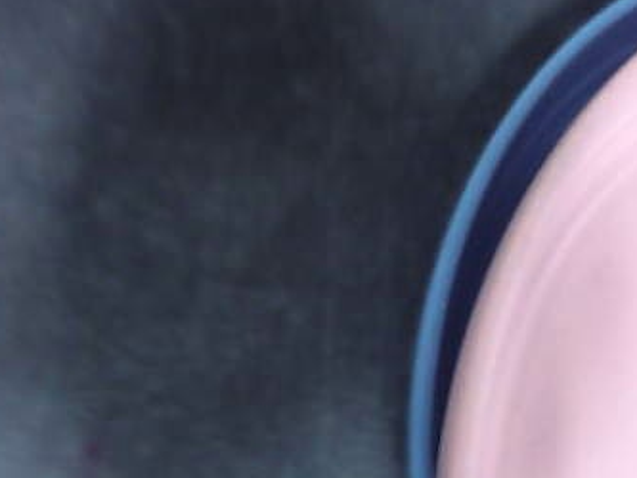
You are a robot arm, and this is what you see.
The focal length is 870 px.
[request] How far away from the viewer does the blue plate at (439, 352) sit?
A) 25.0 cm
B) 37.0 cm
C) 16.9 cm
D) 11.4 cm
[reply] C) 16.9 cm
[request] Verify: point (561, 327) has smaller depth from the camera than point (538, 96).
A) Yes
B) No
[reply] A) Yes
[request] Say how far point (561, 327) is from point (578, 471).
A) 2.5 cm
B) 1.5 cm
[reply] A) 2.5 cm
[request] How far from the camera would you say point (67, 419) is?
A) 6.9 cm
B) 3.2 cm
C) 1.5 cm
D) 14.9 cm
[reply] D) 14.9 cm
[request] What's the distance to point (578, 471) from the camera position?
A) 29.8 cm
B) 6.8 cm
C) 62.5 cm
D) 14.2 cm
[reply] D) 14.2 cm
